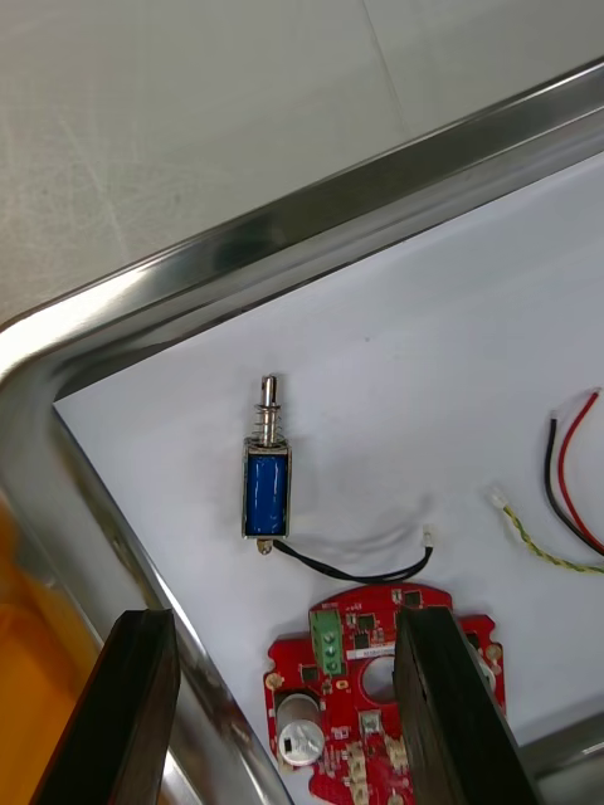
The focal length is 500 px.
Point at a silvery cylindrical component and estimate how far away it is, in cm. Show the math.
Position in the image: (298, 722)
Opposite edges: (277, 730), (321, 730)
Span in pixels = 321 - 277 = 44 px
True span: about 1.5 cm
Distance from the camera = focal length * true span / span in pixels = 500 * 1.5 / 44 = 17.0 cm
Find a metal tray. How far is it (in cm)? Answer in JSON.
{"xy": [63, 516], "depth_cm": 15.2}
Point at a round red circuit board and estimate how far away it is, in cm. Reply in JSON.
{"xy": [364, 750], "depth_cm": 18.4}
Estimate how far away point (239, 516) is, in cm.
17.3
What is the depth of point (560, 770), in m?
0.197
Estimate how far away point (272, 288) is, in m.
0.155
